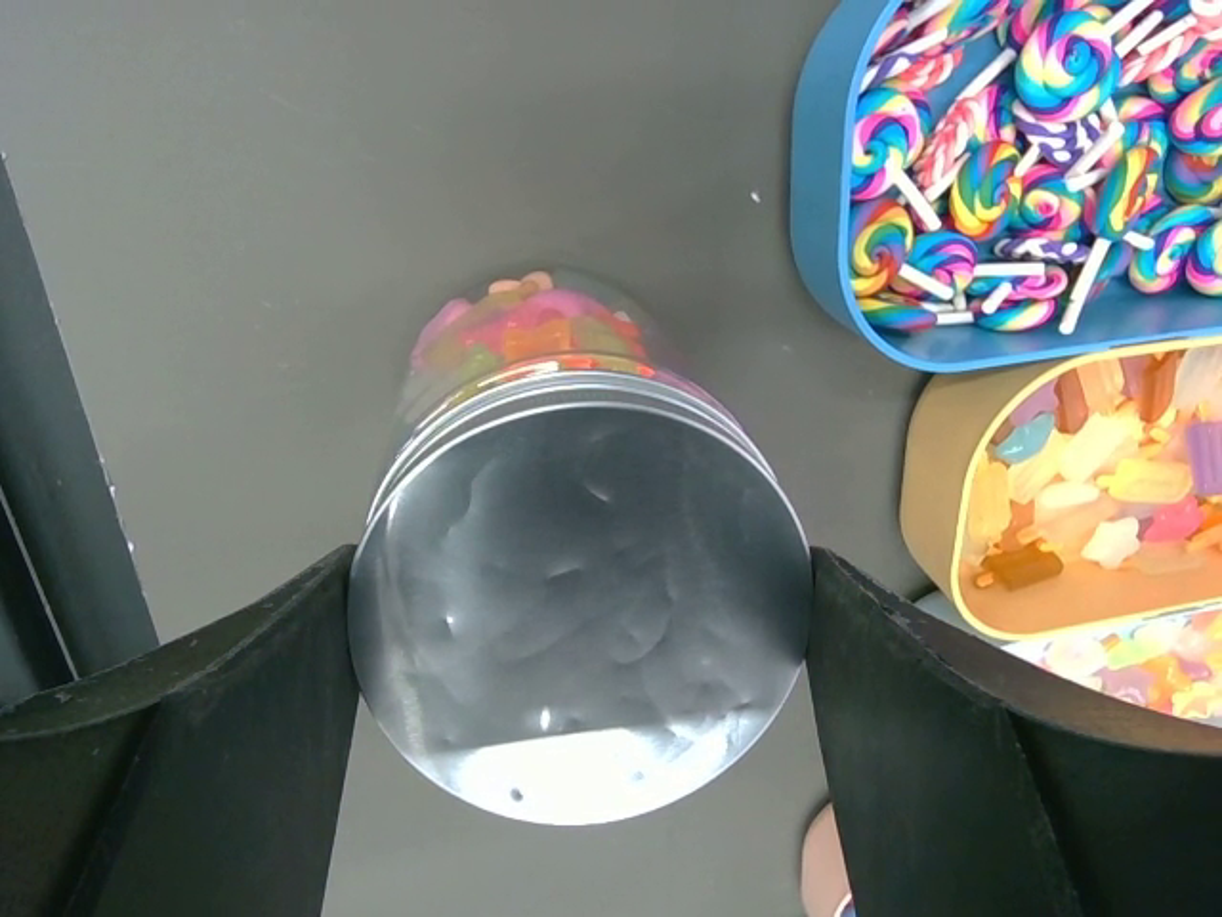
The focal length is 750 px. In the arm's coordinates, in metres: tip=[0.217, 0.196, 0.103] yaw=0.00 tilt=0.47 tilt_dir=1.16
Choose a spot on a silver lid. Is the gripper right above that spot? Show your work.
Silver lid: at (583, 619)
Going straight down, the gripper lands at: (592, 566)
Offset right in the image ≈ -0.006 m
Offset up in the image ≈ 0.004 m
Image right, in the arm's axes = (cos(yaw), sin(yaw)) = (cos(0.00), sin(0.00)) = (1.000, 0.000)
Image up, in the arm's axes = (-sin(yaw), cos(yaw)) = (0.000, 1.000)
Move = offset right × image right + offset up × image up = -0.006 × (1.000, 0.000) + 0.004 × (0.000, 1.000) = (-0.006, 0.004) m
New position = tip + move = (0.217, 0.196) + (-0.006, 0.004) = (0.211, 0.200) m
Distance to move = √((-0.006)² + 0.004²) = 0.007 m
Lined up (within 0.02 m)? 0.007 < 0.02, so yes
